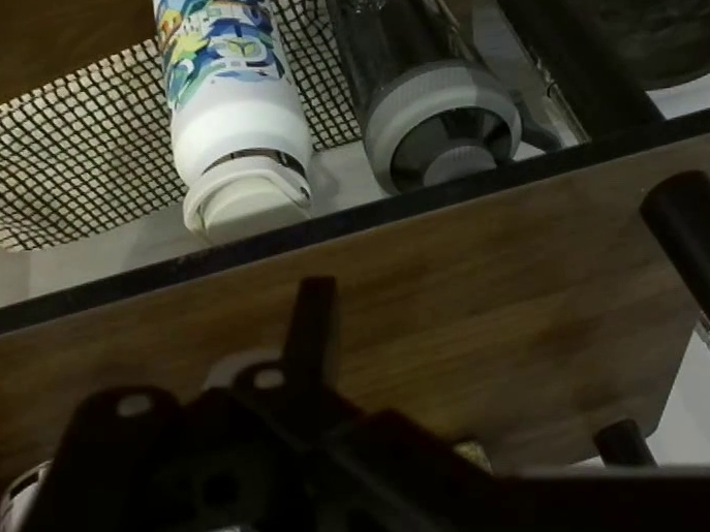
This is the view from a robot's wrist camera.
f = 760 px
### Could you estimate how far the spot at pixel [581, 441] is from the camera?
roughly 47.5 centimetres

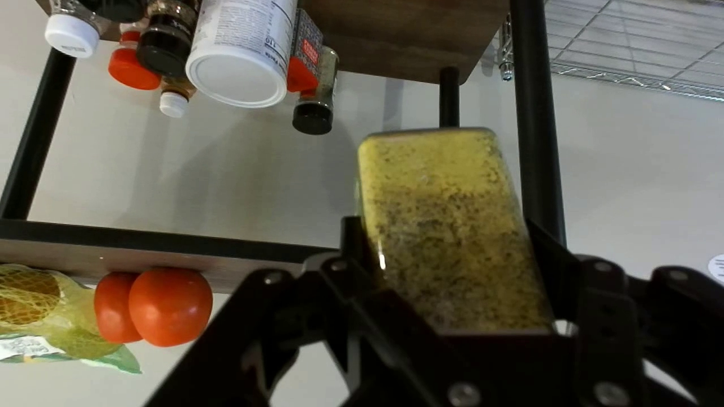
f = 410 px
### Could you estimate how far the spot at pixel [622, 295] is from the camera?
roughly 10.6 centimetres

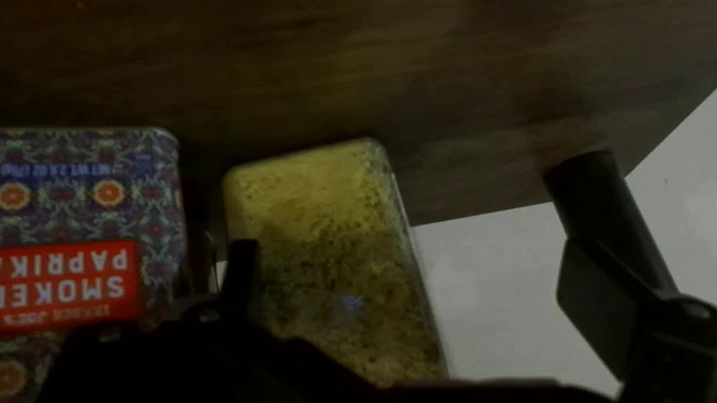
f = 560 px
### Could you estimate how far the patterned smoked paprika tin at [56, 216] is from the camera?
roughly 13.0 centimetres

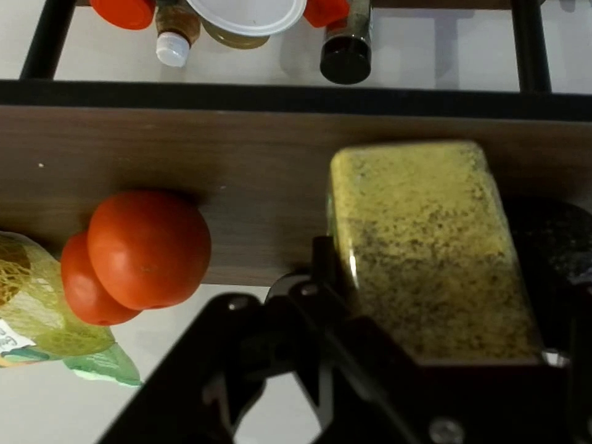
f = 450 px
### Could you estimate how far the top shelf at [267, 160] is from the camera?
roughly 19.4 centimetres

